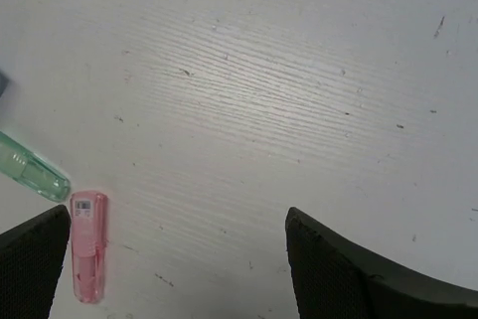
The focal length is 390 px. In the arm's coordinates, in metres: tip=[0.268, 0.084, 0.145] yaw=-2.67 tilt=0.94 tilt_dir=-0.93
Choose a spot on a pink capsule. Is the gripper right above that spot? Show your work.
Pink capsule: at (88, 245)
Where the gripper would land: (225, 202)
Gap right in the picture ≈ -0.099 m
Gap up in the picture ≈ -0.034 m
Picture right, in the arm's axes = (cos(yaw), sin(yaw)) = (cos(-2.67), sin(-2.67)) = (-0.891, -0.454)
Picture up, in the arm's axes = (-sin(yaw), cos(yaw)) = (0.454, -0.891)
Move = gap right * picture right + gap up * picture up = -0.099 * (-0.891, -0.454) + (-0.034) * (0.454, -0.891) = (0.073, 0.075) m
Goal = tip + move = (0.268, 0.084) + (0.073, 0.075) = (0.341, 0.159) m
Length of the move = sqrt(0.073^2 + 0.075^2) = 0.105 m
Lined up (within 0.02 m)? 0.105 >= 0.02, so no
